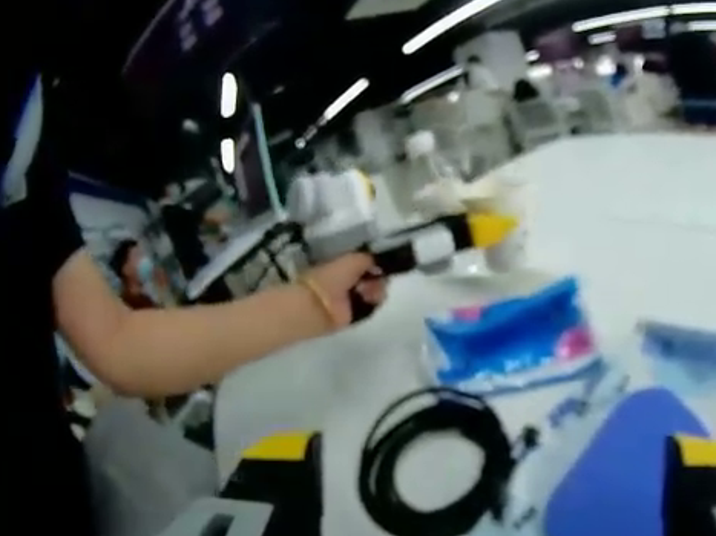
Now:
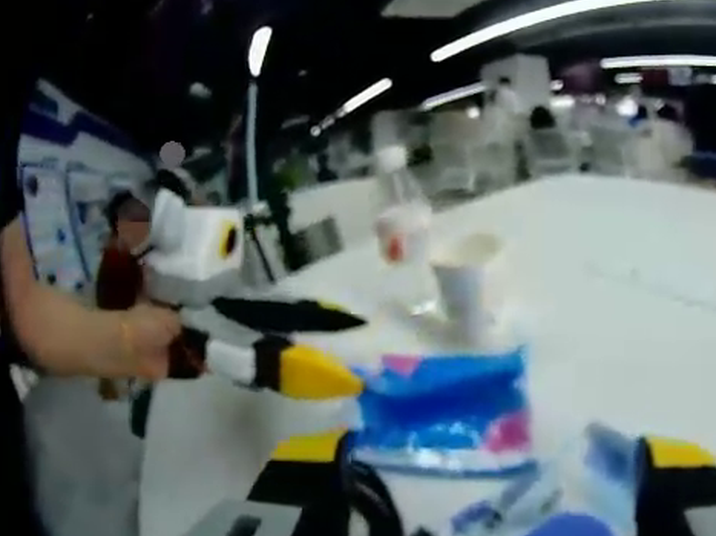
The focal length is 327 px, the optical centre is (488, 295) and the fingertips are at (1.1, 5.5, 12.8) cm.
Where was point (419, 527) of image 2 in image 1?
[524, 427]
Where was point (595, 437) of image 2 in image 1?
[646, 330]
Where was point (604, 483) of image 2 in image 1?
[661, 362]
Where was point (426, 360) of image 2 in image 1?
[490, 303]
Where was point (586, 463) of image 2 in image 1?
[643, 351]
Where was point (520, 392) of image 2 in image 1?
[577, 308]
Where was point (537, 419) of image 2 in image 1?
[594, 326]
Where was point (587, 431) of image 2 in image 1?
[639, 326]
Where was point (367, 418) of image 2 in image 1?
[450, 357]
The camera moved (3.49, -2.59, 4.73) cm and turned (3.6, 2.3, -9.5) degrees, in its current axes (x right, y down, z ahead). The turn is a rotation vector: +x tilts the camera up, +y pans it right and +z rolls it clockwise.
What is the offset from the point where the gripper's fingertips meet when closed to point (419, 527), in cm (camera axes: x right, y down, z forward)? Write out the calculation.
Match in image 1: (524, 427)
Lens distortion: too large to triangulate
Estimated depth ~ 13.4 cm
Right of the camera ~ -3.5 cm
Down from the camera ~ 11.9 cm
From the fingertips = (right, down, depth) - fingertips = (-3.5, 11.9, 13.4) - (1.1, 5.5, 12.8) = (-4.6, 6.4, 0.6) cm
If I closed now, would that point be between the fingertips? no
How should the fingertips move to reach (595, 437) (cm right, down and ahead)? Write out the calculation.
Match in image 1: (646, 330)
Lens distortion: too large to triangulate
Estimated depth ~ 17.0 cm
Right of the camera ~ 6.2 cm
Down from the camera ~ 8.3 cm
From the fingertips = (right, down, depth) - fingertips = (6.2, 8.3, 17.0) - (1.1, 5.5, 12.8) = (5.1, 2.8, 4.2) cm
If I closed now, would that point be between the fingertips? no
